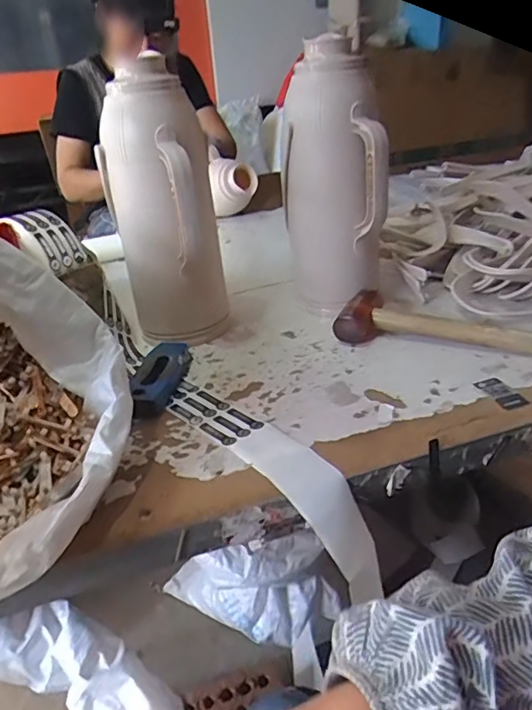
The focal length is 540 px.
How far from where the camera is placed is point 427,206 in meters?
1.035

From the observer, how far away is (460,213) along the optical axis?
0.969 meters

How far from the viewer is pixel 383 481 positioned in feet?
1.762

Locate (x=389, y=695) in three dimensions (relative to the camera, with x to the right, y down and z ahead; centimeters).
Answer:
(5.9, 16.4, 26.2)

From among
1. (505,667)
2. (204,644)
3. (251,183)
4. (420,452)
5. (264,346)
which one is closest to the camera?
(505,667)

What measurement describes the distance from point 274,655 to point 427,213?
904mm

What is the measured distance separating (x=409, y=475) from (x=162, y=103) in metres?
0.524

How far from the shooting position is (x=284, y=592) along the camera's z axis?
104.2 centimetres

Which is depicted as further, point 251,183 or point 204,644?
point 251,183

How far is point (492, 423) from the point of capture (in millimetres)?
570

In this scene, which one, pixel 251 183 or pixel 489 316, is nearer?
pixel 489 316

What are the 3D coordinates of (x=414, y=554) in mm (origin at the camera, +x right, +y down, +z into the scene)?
(335, 451, 1231)

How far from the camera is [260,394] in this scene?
647 millimetres

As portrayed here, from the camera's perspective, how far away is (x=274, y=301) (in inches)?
34.09

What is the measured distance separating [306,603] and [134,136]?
87.0 centimetres

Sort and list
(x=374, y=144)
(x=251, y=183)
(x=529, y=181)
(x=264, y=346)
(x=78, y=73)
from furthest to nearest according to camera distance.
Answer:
(x=78, y=73), (x=251, y=183), (x=529, y=181), (x=264, y=346), (x=374, y=144)

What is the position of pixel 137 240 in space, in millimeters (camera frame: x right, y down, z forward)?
(-171, -152, 722)

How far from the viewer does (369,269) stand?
2.849 ft

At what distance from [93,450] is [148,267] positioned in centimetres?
32.5

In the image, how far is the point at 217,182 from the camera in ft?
4.359

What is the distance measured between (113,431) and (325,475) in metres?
0.204

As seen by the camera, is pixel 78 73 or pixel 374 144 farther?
pixel 78 73

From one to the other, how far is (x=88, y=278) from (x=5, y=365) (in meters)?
0.202
